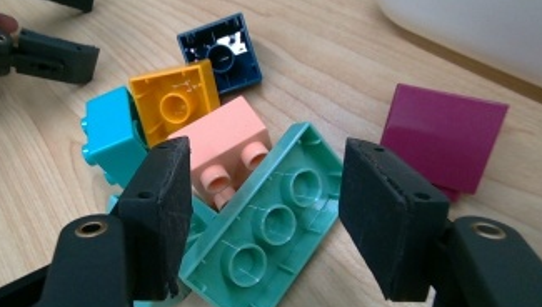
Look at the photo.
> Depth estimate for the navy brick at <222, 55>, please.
17.1cm
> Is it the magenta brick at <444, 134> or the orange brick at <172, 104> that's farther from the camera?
the orange brick
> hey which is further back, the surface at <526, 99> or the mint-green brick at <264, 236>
the surface at <526, 99>
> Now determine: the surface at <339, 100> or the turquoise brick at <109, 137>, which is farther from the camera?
the surface at <339, 100>
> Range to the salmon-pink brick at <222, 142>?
12.3cm
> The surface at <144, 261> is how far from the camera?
7.2cm
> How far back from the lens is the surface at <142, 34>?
22.4cm
